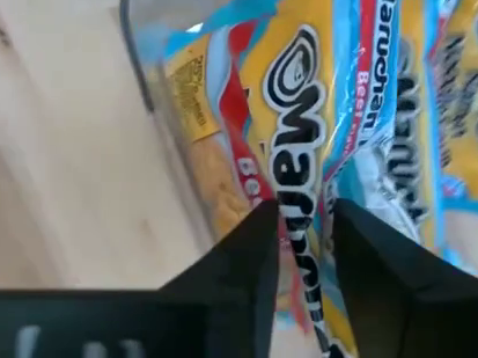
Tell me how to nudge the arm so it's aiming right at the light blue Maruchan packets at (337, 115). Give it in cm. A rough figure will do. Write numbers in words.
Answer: right one centimetre, then up three centimetres
